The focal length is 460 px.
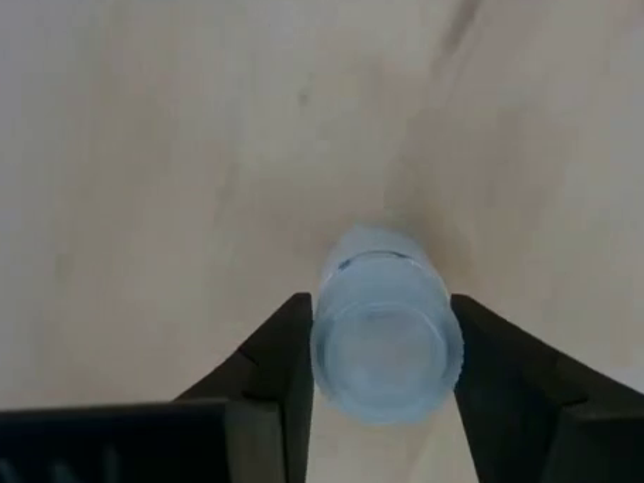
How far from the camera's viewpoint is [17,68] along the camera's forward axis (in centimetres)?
14.5

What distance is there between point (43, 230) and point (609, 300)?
19.1cm

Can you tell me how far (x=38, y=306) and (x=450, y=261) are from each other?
14.5cm

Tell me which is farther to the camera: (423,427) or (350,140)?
(423,427)

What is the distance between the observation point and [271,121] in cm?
14.2

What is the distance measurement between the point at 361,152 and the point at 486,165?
39mm

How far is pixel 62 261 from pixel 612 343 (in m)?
0.19

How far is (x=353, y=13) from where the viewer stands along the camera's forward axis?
132mm

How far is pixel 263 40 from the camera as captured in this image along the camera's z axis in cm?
13.6

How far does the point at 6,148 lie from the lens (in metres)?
0.15

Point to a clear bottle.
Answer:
(382,334)

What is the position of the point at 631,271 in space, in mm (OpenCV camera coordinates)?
(100, 10, 142)

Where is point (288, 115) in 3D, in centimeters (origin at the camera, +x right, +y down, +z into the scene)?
(-1.0, -3.9, 14.1)

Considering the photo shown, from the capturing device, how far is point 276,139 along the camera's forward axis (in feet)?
0.47

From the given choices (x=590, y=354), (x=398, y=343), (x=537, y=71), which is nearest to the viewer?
(x=398, y=343)

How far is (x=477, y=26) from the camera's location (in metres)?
0.13

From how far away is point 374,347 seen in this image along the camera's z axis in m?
0.09

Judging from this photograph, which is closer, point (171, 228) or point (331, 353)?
point (331, 353)
